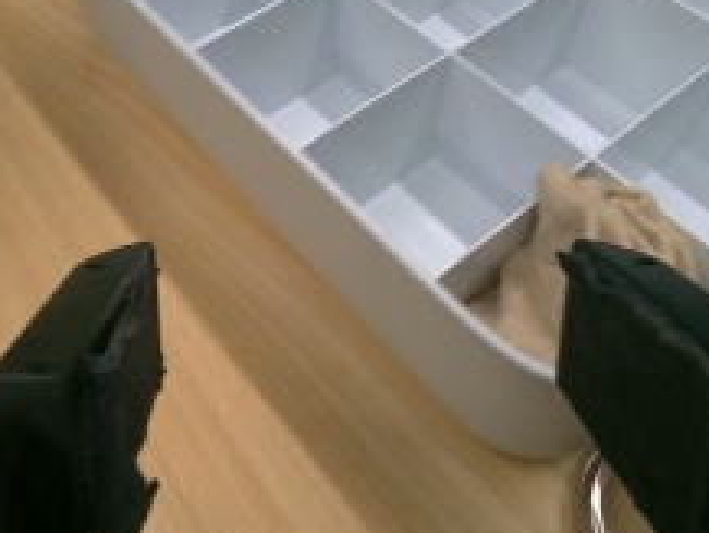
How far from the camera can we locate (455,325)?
0.577 feet

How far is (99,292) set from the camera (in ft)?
0.270

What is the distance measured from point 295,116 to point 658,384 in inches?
9.65

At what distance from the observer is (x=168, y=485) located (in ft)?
0.751

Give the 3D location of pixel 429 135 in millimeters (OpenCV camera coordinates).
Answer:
(29, -51, 277)

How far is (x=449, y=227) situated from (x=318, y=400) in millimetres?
83

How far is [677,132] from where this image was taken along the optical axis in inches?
10.63

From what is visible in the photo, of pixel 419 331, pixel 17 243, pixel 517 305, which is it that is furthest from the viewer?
pixel 17 243

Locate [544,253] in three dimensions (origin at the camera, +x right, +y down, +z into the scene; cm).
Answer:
(5.7, -0.4, 21.9)

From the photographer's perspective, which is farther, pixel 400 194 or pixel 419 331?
pixel 400 194

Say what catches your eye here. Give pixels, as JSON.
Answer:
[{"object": "cloth", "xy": [547, 263]}, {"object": "tray wall", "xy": [393, 325]}]

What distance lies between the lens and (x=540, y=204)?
0.213 meters

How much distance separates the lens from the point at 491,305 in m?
0.239

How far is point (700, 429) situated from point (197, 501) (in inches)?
7.32

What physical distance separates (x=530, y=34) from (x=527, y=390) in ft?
0.530

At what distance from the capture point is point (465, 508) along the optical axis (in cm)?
22.7

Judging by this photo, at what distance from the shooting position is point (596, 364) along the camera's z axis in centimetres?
9.2

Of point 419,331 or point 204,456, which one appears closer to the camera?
point 419,331
